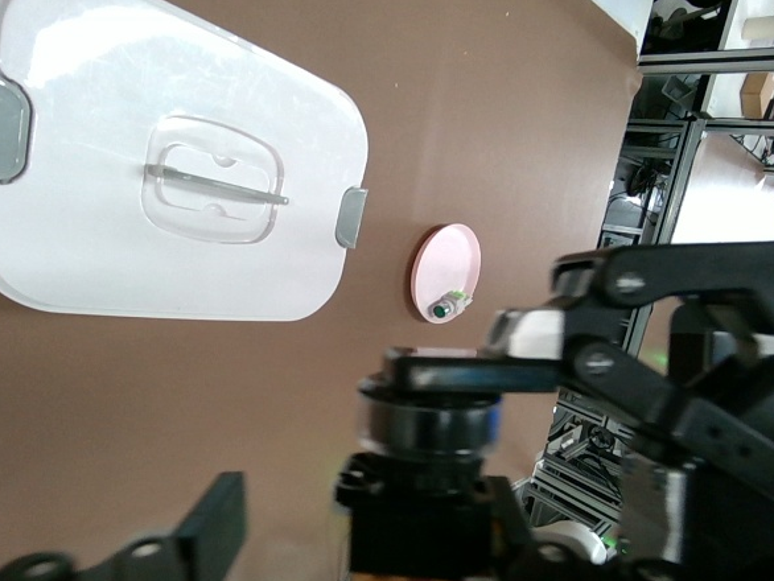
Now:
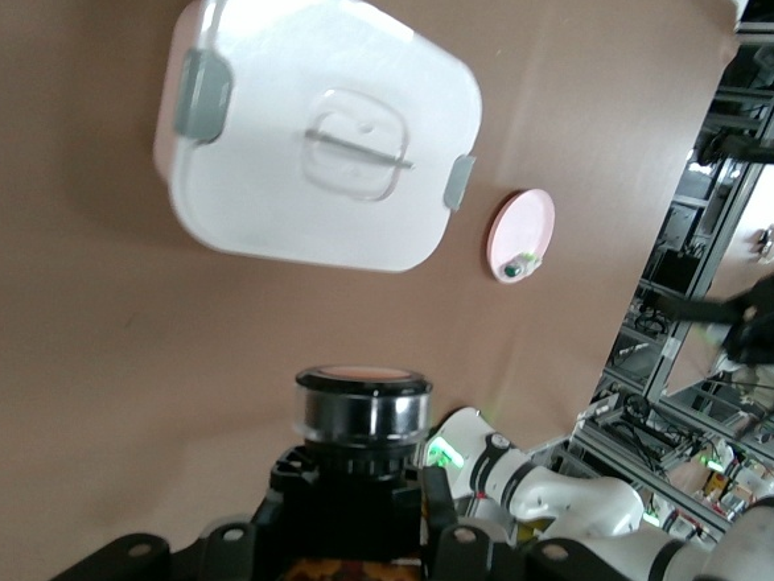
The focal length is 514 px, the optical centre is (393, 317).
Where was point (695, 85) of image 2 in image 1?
[606, 116]
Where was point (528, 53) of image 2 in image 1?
[429, 85]
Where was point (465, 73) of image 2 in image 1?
[342, 98]
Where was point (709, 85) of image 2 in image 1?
[621, 116]
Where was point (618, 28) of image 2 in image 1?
[521, 60]
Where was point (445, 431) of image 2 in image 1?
hidden
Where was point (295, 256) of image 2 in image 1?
[152, 313]
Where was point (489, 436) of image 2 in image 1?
hidden
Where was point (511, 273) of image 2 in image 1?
[441, 314]
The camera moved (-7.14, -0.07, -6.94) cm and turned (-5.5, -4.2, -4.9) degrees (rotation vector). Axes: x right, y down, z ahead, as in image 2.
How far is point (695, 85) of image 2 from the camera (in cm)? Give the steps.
Same point in image 1: (606, 116)
Lens distortion: small
With the camera's turn undone = (606, 116) rotated by (5.5, 4.2, 4.9) degrees = (682, 71)
Parallax in y = 71 - 85 = -14 px
Pixels from centre = 71 - 317 = -246 px
Depth = (focal length * move down - pixels from centre * move ahead) / parallax = (514 * (-0.07) - (-246) * (-6.94)) / (-14) = (-35.98 - 1707.24) / (-14) = -1743.22 / (-14) = 124.5 cm
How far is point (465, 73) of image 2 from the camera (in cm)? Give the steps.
Same point in image 1: (342, 98)
Lens distortion: small
With the camera's turn undone = (342, 98) rotated by (5.5, 4.2, 4.9) degrees = (400, 36)
Parallax in x = 400 - 465 = -65 px
Pixels from centre = 400 - 393 = 7 px
Depth = (focal length * move right - pixels from centre * move ahead) / parallax = (514 * (-7.14) - 7 * (-6.94)) / (-65) = (-3669.96 - (-48.58)) / (-65) = -3621.38 / (-65) = 55.7 cm
